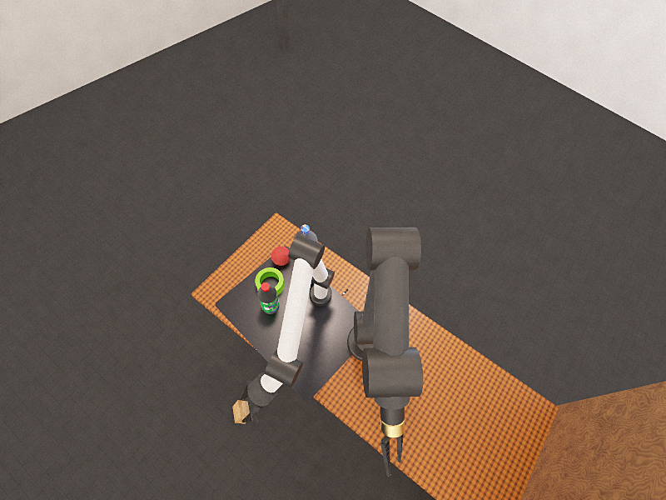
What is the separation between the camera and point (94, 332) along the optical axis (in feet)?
6.937

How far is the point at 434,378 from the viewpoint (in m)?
1.371

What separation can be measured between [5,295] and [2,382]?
52.0 cm

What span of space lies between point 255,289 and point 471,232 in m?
1.682

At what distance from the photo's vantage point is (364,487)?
5.939 ft

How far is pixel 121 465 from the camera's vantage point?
1.807m

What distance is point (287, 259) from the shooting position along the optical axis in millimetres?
1525

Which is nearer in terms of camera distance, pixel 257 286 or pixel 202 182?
pixel 257 286

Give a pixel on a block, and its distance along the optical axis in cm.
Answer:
[241,411], 102.3 cm

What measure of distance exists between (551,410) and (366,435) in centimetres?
67.4

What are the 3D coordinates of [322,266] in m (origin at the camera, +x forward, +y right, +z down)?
(1.145, -0.032, 0.050)

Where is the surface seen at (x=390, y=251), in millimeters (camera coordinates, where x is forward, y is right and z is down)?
(898, 139, 3)

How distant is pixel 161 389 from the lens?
1983mm

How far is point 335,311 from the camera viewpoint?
1.480m

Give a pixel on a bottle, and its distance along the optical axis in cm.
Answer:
(268, 298), 133.9 cm

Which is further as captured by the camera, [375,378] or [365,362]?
[365,362]

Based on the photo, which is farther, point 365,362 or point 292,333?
point 292,333

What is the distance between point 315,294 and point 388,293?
0.616 meters

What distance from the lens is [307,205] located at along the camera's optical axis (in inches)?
103.01
